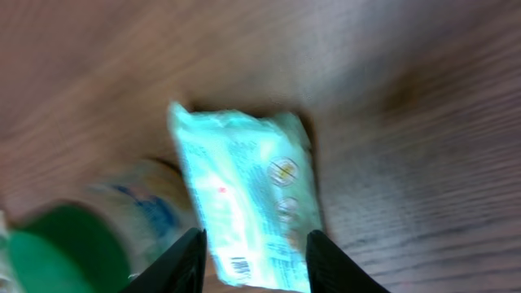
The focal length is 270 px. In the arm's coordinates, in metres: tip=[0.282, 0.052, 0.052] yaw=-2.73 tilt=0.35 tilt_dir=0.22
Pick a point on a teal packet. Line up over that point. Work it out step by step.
Teal packet: pixel (245, 158)
Where the gripper would land: (285, 191)
Gap right in the picture ≈ -0.020 m
Gap up in the picture ≈ 0.015 m
Picture right, in the arm's axes = (cos(yaw), sin(yaw)) = (cos(-2.73), sin(-2.73)) = (-0.916, -0.400)
Picture up, in the arm's axes = (-sin(yaw), cos(yaw)) = (0.400, -0.916)
Move = gap right × picture right + gap up × picture up = -0.020 × (-0.916, -0.400) + 0.015 × (0.400, -0.916) = (0.024, -0.006) m
Goal = tip + move = (0.282, 0.052) + (0.024, -0.006) = (0.306, 0.046) m
Distance to move = √(0.024² + (-0.006)²) = 0.025 m
Lined up before moving (within 0.02 m)? 0.025 ≥ 0.02, so no
